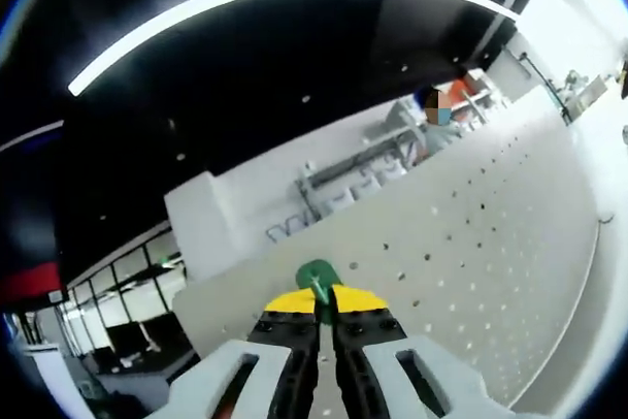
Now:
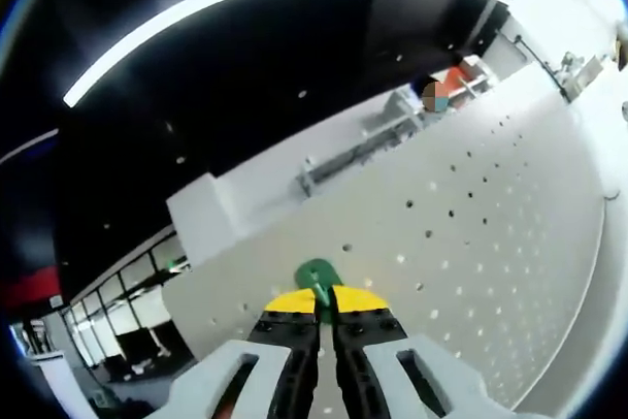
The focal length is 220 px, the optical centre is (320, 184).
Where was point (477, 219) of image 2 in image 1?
[473, 241]
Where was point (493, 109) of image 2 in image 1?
[496, 139]
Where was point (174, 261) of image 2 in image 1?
[168, 257]
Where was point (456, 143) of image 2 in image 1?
[459, 169]
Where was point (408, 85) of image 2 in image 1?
[412, 95]
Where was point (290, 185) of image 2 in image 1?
[288, 189]
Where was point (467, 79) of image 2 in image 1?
[471, 93]
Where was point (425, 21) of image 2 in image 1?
[432, 32]
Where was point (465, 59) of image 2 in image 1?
[469, 72]
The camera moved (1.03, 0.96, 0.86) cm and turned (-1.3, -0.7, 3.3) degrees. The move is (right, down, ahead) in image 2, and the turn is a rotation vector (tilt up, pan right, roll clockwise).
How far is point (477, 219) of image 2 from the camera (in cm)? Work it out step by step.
Same point in image 1: (473, 241)
Lens distortion: too large to triangulate
Depth by eye: about 13.8 cm
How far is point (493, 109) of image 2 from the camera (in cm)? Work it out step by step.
Same point in image 1: (496, 139)
Lens distortion: too large to triangulate
Depth by eye: about 17.3 cm
